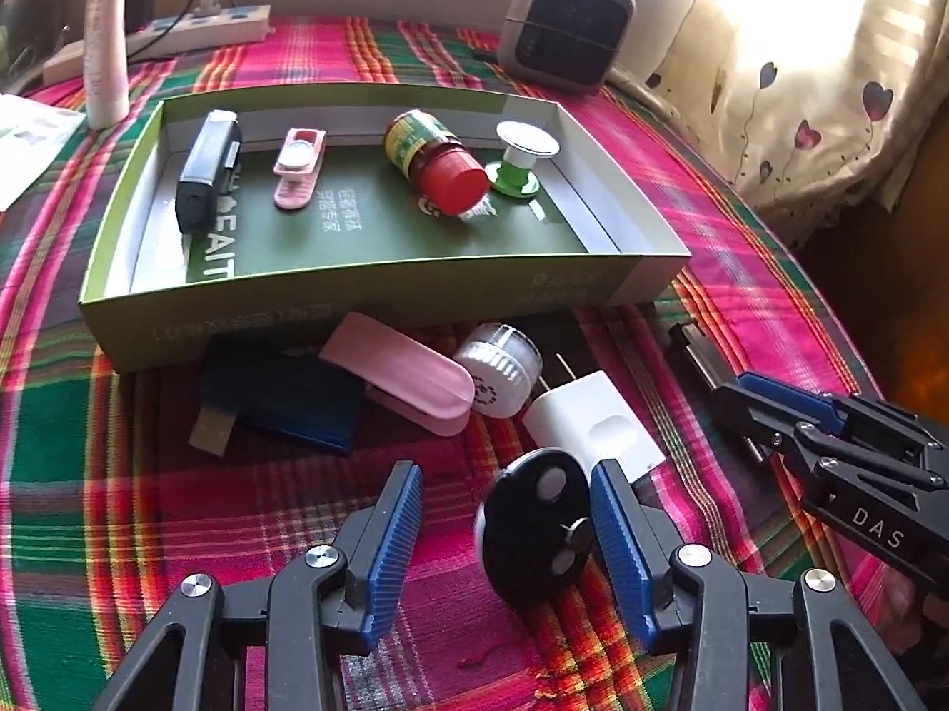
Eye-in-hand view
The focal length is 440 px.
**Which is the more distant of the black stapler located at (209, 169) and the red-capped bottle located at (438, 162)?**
The red-capped bottle.

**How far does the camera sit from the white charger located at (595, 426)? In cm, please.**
About 13.6 cm.

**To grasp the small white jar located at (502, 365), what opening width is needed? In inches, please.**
About 0.9 in.

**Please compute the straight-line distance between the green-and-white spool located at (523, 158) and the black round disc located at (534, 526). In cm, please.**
About 18.0 cm.

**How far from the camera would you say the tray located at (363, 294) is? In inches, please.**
About 5.1 in.

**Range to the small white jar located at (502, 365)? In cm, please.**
About 12.9 cm.

